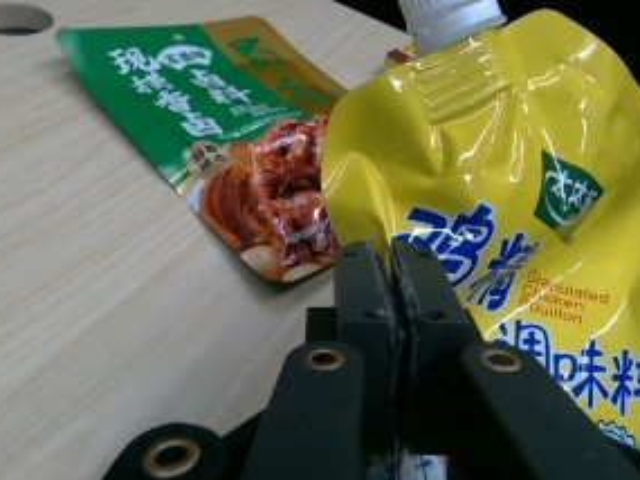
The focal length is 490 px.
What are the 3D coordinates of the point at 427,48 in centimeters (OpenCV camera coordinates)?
(2.7, -4.8, 12.1)

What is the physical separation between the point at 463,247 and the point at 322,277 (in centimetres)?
13.0

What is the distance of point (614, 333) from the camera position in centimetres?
12.8

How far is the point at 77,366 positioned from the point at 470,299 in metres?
0.15

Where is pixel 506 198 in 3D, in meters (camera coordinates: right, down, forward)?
(0.044, -0.010, 0.114)

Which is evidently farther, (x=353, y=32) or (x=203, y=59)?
(x=353, y=32)

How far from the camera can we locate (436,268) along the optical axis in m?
0.09

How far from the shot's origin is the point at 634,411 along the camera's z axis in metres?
0.12

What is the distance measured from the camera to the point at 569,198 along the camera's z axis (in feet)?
0.41

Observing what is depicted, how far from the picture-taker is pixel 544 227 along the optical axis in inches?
4.85

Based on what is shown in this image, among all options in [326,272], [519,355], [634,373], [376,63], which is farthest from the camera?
[376,63]

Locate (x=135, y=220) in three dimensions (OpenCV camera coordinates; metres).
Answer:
(-0.090, -0.009, 0.242)

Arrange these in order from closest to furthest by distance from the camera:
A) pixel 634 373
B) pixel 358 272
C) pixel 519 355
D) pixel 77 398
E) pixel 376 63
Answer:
pixel 519 355, pixel 358 272, pixel 634 373, pixel 77 398, pixel 376 63

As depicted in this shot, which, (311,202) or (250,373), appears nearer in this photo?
(250,373)

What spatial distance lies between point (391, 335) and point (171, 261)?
0.559ft

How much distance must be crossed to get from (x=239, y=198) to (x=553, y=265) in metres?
0.16

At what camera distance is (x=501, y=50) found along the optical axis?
117 millimetres

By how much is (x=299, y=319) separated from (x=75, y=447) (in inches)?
3.84

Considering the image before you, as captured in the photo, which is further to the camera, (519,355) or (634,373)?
(634,373)

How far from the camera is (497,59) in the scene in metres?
0.12

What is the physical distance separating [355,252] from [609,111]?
0.08 metres

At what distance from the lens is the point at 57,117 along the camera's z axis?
11.15 inches

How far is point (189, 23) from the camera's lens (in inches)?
15.31
